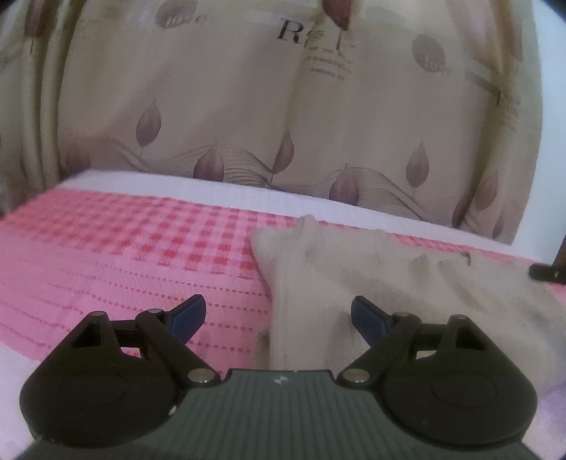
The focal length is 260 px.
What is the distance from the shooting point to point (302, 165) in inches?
16.62

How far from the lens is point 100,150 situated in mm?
398

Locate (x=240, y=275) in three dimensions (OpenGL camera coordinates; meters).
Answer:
(-0.035, -0.034, -0.231)

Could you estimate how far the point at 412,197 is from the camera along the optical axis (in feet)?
1.54

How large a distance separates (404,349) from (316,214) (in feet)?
1.09

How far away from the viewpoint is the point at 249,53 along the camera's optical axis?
0.35 metres

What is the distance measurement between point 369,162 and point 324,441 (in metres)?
0.46

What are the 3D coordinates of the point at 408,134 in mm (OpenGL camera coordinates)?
(235, 187, -411)

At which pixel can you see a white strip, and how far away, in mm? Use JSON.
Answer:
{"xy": [212, 188], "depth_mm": 411}

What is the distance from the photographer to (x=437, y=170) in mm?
440

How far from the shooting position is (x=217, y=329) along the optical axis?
0.17 m

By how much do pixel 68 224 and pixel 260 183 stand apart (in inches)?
12.52

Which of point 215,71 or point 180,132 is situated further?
point 180,132

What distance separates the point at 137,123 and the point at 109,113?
0.06 meters

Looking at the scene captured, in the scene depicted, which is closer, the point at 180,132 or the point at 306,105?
the point at 306,105

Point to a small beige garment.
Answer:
[354, 269]

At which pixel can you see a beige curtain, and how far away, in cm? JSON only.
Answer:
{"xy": [283, 106], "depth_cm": 38.8}

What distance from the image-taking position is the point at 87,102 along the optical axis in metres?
0.33

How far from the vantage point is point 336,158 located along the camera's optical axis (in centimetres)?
42.9

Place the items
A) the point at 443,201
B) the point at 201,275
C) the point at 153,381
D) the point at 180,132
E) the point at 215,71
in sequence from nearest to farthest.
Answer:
the point at 153,381 → the point at 201,275 → the point at 215,71 → the point at 180,132 → the point at 443,201

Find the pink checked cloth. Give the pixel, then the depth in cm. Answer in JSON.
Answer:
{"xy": [124, 248], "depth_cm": 22.8}
